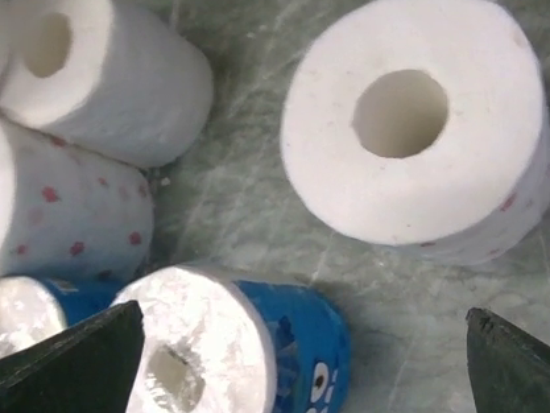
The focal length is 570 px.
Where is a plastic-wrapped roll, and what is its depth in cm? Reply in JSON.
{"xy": [17, 312], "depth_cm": 32.4}
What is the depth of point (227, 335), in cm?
26.6
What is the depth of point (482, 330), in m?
0.129
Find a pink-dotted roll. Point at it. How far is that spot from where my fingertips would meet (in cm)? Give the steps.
Where the fingertips would meet: at (299, 316), depth: about 14.9 cm
Pink-dotted roll: at (17, 206), depth: about 32.1 cm
Ahead = object depth - fingertip depth = 32.1 - 14.9 = 17.2 cm
Right of the fingertips: about -16.5 cm
Down from the fingertips: about -4.0 cm
Straight-line distance = sqrt(ahead^2 + right^2 + down^2) = sqrt(17.2^2 + (-16.5)^2 + (-4.0)^2) = 24.2 cm
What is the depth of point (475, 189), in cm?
21.8
